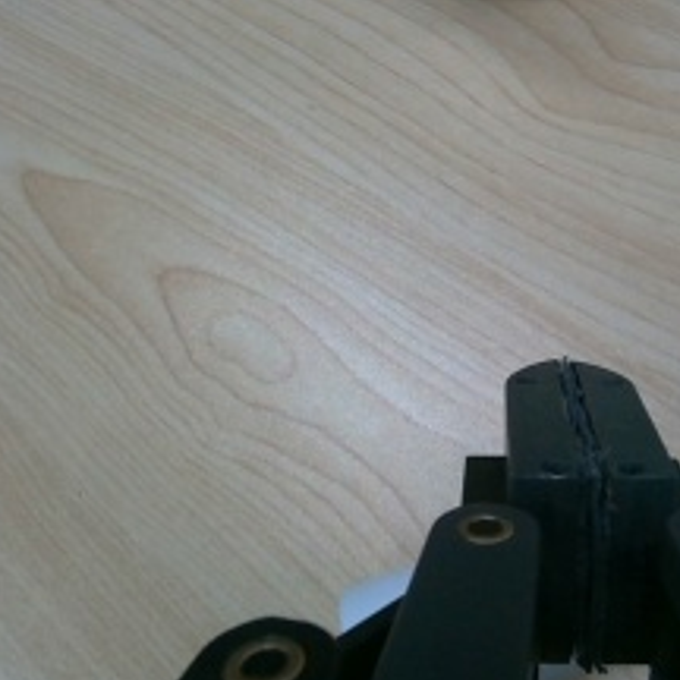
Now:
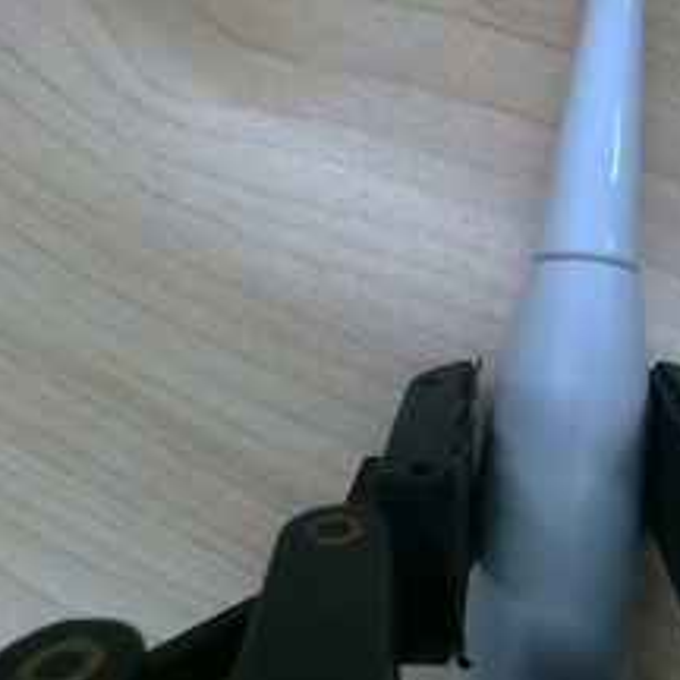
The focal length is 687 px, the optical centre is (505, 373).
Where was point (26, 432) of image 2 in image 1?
[414, 298]
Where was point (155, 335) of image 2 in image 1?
[527, 247]
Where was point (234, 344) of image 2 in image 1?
[588, 259]
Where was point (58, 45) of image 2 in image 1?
[483, 80]
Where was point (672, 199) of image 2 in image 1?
out of view
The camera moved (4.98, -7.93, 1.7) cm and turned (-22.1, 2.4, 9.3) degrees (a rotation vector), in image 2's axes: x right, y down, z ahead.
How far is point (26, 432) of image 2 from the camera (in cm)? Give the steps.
In image 1: (414, 298)
Lens distortion: small
Corrected for the turn = (414, 298) rotated by (22.1, -2.4, -9.3) degrees = (335, 24)
Parallax in y = 24 - 432 = -408 px
Pixels from centre = 24 - 373 = -349 px
Depth = (focal length × move down - pixels from centre × move ahead) / parallax = (687 × (-7.93) - (-349) × 1.7) / (-408) = (-5447.91 - (-593.3)) / (-408) = -4854.61 / (-408) = 11.9 cm
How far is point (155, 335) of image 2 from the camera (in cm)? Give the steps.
In image 1: (527, 247)
Lens distortion: small
Corrected for the turn = (527, 247) rotated by (22.1, -2.4, -9.3) degrees = (451, -63)
Parallax in y = -63 - 335 = -398 px
Pixels from centre = -63 - 373 = -436 px
Depth = (focal length × move down - pixels from centre × move ahead) / parallax = (687 × (-7.93) - (-436) × 1.7) / (-398) = (-5447.91 - (-741.2)) / (-398) = -4706.71 / (-398) = 11.8 cm
